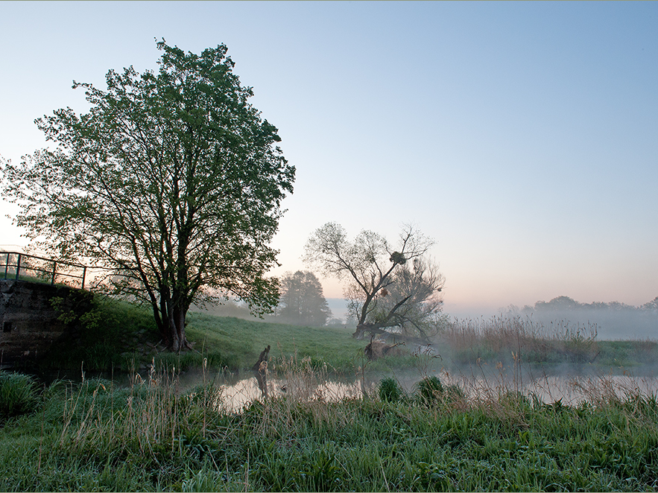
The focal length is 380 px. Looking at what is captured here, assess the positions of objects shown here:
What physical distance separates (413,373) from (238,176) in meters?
9.99

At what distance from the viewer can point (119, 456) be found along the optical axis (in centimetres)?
445

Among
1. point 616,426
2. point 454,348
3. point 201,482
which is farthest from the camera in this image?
point 454,348

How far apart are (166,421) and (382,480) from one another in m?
2.80

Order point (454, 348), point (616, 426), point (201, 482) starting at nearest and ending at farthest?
point (201, 482) → point (616, 426) → point (454, 348)

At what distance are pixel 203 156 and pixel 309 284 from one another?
1540 inches

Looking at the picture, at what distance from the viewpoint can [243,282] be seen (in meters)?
15.7

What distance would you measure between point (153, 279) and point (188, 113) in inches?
256

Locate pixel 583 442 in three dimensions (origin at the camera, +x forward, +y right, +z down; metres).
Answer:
(4.31, 2.96, 2.28)

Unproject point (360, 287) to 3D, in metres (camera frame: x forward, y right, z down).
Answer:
(30.16, 2.51, 3.29)

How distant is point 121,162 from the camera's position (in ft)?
48.0

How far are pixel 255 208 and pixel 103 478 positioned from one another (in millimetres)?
12597

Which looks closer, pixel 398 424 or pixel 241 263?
pixel 398 424

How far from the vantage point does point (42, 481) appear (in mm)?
3858

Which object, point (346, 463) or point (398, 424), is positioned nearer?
point (346, 463)

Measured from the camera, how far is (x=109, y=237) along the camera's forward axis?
14.4 metres

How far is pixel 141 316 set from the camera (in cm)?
1801

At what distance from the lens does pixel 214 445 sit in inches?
185

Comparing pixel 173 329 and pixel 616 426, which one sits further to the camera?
pixel 173 329

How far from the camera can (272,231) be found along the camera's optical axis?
16.2 m

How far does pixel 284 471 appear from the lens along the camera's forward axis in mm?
3944

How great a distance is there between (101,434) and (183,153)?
41.3 ft

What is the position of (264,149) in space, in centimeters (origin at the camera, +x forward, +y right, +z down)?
(1637, -275, -415)
